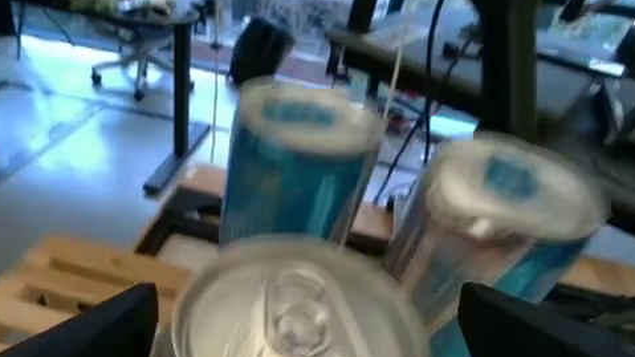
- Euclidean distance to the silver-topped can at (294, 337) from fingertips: 2.2 cm
